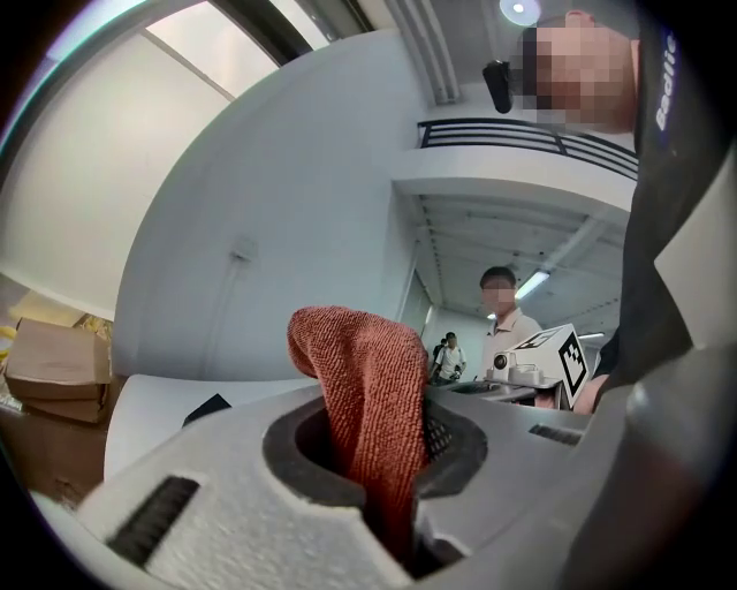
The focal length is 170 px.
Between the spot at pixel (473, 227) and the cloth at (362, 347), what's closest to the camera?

cloth at (362, 347)

